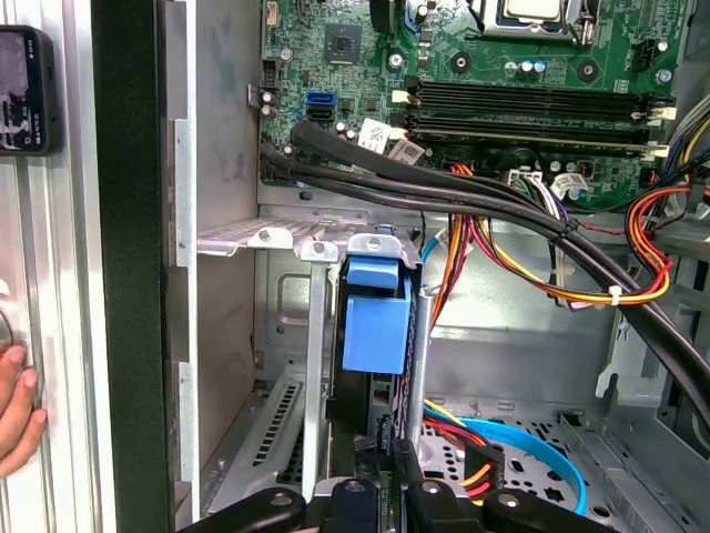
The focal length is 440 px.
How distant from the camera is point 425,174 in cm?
20.6

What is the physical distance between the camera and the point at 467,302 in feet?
0.998

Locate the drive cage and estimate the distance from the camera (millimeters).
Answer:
(300, 239), 148 millimeters

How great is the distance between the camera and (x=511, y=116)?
0.857 ft

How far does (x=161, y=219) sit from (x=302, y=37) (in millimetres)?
184

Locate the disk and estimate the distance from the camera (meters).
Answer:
(375, 323), 0.149 meters

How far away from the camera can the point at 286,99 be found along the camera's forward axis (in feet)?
0.882

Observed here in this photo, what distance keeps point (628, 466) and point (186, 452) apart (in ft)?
0.838

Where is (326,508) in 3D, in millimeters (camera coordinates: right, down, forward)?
(-7, 55, 101)

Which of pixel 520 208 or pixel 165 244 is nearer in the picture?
pixel 165 244

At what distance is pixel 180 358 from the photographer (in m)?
0.143

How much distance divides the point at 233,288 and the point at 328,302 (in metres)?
0.119

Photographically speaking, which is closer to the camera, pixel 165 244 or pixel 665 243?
pixel 165 244

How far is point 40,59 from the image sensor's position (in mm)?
278

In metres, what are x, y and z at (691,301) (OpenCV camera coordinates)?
(0.178, 0.016, 0.230)

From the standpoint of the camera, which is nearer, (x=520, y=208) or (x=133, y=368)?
(x=133, y=368)

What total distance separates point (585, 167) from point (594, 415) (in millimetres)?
176

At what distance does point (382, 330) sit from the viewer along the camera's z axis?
0.489 feet

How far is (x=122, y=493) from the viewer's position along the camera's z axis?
5.77 inches
